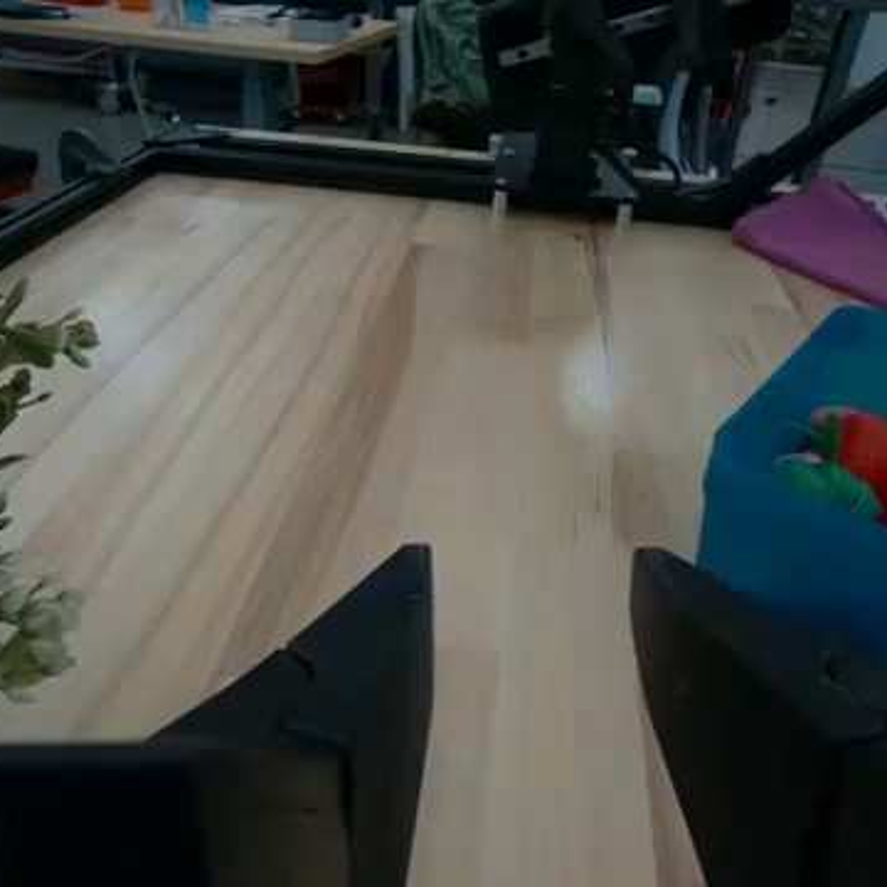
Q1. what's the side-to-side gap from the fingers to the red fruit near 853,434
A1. Right: 5.5 in.

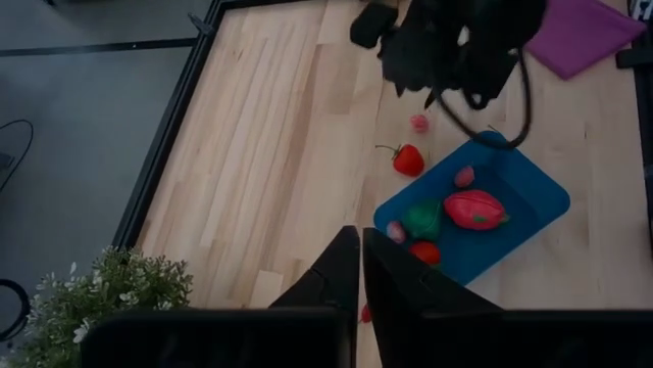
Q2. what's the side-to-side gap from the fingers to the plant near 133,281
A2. Left: 8.5 in.

